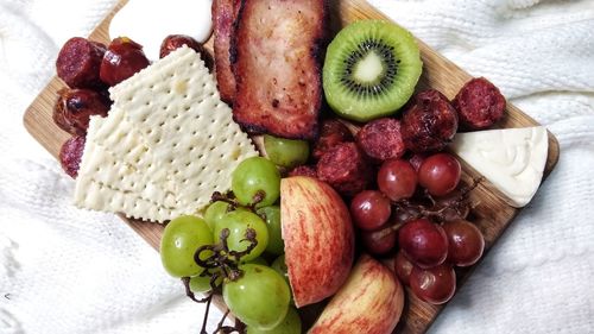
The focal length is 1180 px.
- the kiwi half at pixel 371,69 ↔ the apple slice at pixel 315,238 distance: 3.4 inches
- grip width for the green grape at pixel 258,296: 1.0 inches
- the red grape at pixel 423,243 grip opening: 0.9 inches
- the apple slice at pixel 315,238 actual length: 2.1 inches
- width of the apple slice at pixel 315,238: 1.2 inches
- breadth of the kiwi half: 2.0 inches
